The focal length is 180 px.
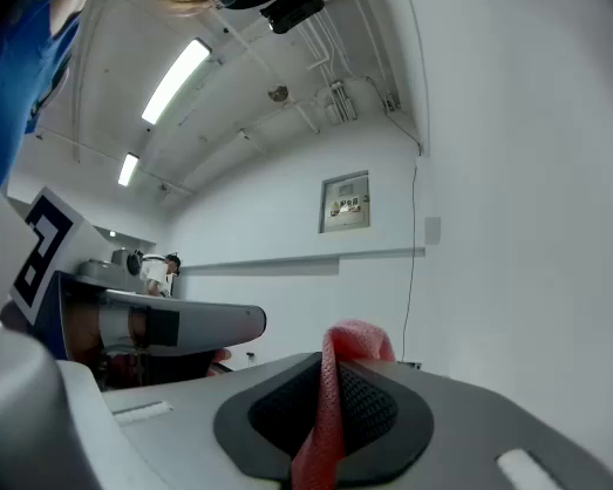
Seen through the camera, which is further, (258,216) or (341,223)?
(258,216)

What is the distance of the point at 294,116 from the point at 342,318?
2231 mm

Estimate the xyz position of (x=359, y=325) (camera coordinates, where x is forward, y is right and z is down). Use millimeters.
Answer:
(102, 33, 51)

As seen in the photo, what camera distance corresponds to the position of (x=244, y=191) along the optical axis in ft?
8.013

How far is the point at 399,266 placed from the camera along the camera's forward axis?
1144mm

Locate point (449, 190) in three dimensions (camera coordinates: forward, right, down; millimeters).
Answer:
(689, 686, -285)

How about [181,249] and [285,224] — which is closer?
[285,224]

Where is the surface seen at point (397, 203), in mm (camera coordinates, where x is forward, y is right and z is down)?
(1220, 682, -327)

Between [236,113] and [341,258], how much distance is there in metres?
2.230

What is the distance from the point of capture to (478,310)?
1.237ft

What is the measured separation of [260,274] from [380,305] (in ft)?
4.511

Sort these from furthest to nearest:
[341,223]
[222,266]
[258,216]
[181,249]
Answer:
[181,249], [222,266], [258,216], [341,223]

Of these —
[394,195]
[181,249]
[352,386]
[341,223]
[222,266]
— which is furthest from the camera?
[181,249]

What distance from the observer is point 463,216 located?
1.728 ft

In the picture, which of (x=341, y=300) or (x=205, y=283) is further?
(x=205, y=283)

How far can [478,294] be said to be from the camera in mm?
391

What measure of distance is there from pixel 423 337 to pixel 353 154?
1668mm

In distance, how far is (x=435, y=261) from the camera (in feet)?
3.272

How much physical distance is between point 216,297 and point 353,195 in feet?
7.651

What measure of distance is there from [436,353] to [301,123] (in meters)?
2.635

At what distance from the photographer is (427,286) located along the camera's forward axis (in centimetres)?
99.7

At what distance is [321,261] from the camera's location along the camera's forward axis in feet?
5.308

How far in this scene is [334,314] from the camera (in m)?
1.366
